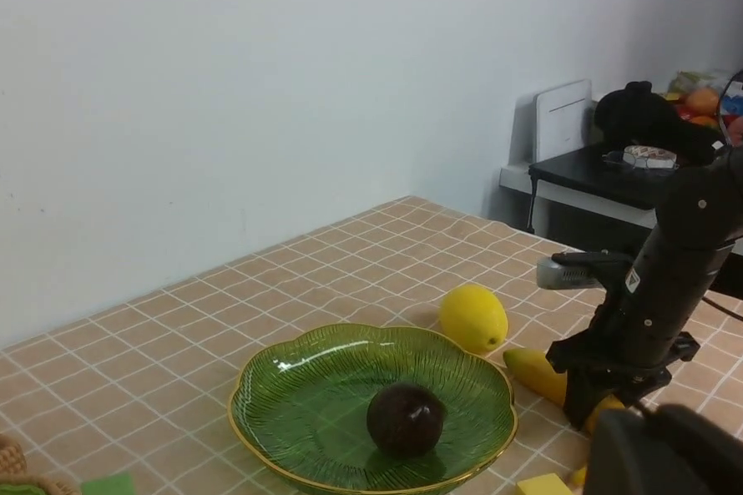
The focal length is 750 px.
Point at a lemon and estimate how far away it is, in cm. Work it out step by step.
Pixel: (472, 317)
Edges: (445, 296), (504, 340)
Span in the image = sqrt((504 - 445)^2 + (340 - 296)^2) = 74 px
Actual span ≈ 7.4 cm
Distance = focal length * actual span / span in the image = 750 * 7.4 / 74 = 75.0 cm
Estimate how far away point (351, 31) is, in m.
0.96
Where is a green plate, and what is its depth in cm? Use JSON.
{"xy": [309, 381], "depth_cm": 69.6}
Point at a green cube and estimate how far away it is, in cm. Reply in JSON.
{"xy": [108, 494], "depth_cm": 52.0}
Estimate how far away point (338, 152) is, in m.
1.02
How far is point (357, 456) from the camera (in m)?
0.61
